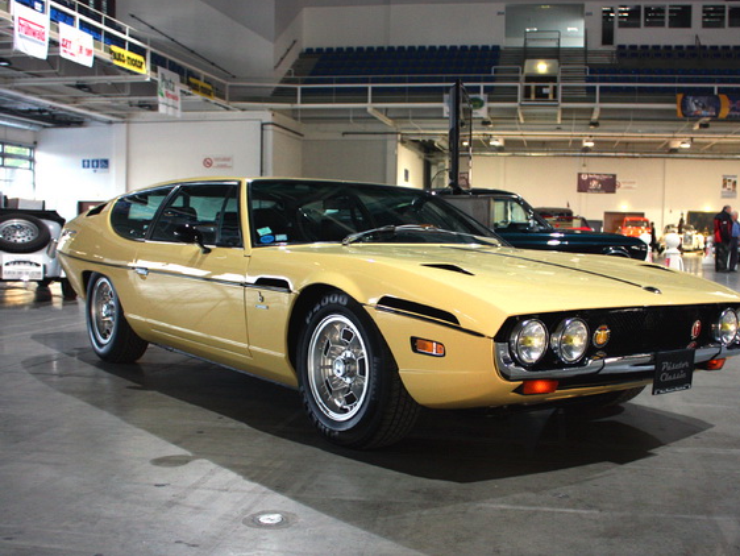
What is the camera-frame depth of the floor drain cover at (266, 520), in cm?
226.8
